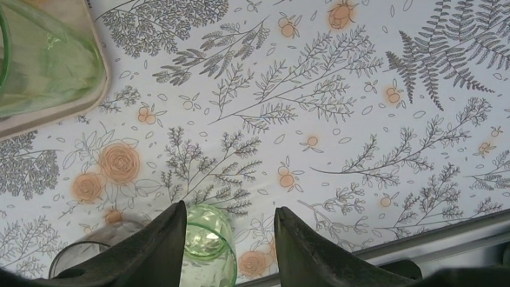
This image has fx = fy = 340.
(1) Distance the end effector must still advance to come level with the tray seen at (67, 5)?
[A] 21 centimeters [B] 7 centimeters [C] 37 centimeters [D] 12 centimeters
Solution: [A]
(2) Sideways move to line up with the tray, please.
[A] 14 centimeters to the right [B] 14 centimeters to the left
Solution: [B]
